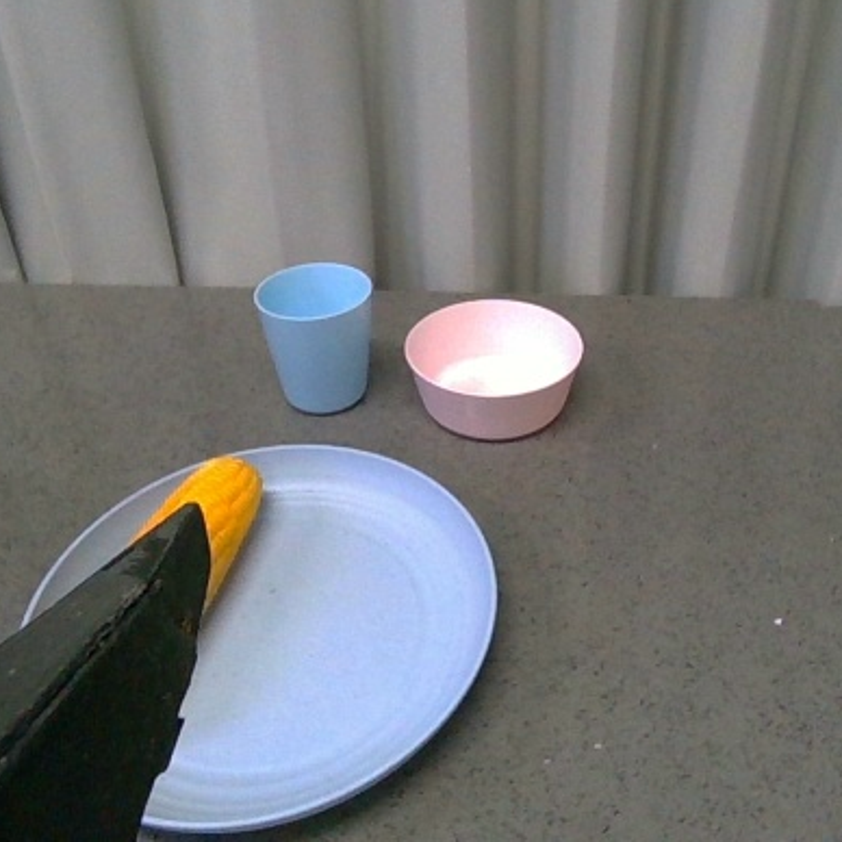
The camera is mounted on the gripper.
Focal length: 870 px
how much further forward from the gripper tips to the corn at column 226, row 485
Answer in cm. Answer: 28.8 centimetres
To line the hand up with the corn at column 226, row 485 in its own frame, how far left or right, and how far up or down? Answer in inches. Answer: 5.7 inches left, 9.3 inches down
